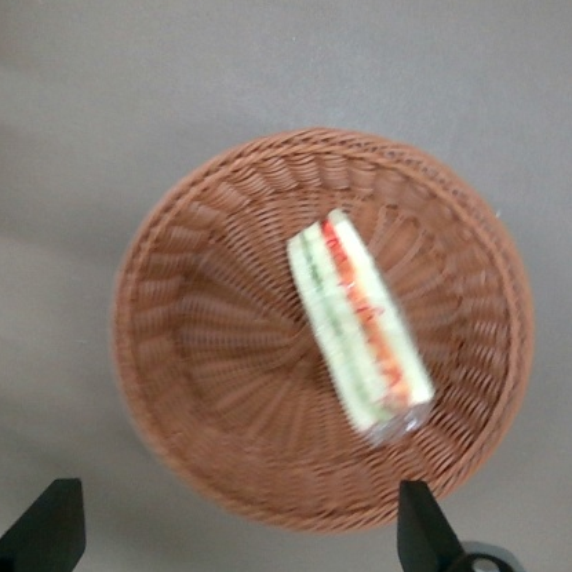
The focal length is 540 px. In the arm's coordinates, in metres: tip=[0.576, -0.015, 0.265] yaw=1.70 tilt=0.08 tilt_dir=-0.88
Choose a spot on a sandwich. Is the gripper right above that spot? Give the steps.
Sandwich: pixel (356, 323)
Where the gripper would land: (290, 315)
Gap right in the picture ≈ 0.044 m
Gap up in the picture ≈ 0.012 m
Picture right, in the arm's axes = (cos(yaw), sin(yaw)) = (cos(1.70), sin(1.70)) = (-0.129, 0.992)
Picture up, in the arm's axes = (-sin(yaw), cos(yaw)) = (-0.992, -0.129)
Move = gap right * picture right + gap up * picture up = 0.044 * (-0.129, 0.992) + 0.012 * (-0.992, -0.129) = (-0.018, 0.042) m
Goal = tip + move = (0.576, -0.015) + (-0.018, 0.042) = (0.558, 0.027) m
Distance to move = sqrt((-0.018)^2 + 0.042^2) = 0.046 m
Lined up (within 0.02 m)? 0.046 >= 0.02, so no
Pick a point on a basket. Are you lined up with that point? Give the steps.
Basket: pixel (200, 378)
Where the gripper would land: (290, 315)
Gap right in the picture ≈ -0.073 m
Gap up in the picture ≈ -0.053 m
Picture right, in the arm's axes = (cos(yaw), sin(yaw)) = (cos(1.70), sin(1.70)) = (-0.129, 0.992)
Picture up, in the arm's axes = (-sin(yaw), cos(yaw)) = (-0.992, -0.129)
Move = gap right * picture right + gap up * picture up = -0.073 * (-0.129, 0.992) + (-0.053) * (-0.992, -0.129) = (0.062, -0.066) m
Goal = tip + move = (0.576, -0.015) + (0.062, -0.066) = (0.638, -0.081) m
Distance to move = sqrt(0.062^2 + (-0.066)^2) = 0.091 m
Lined up (within 0.02 m)? 0.091 >= 0.02, so no
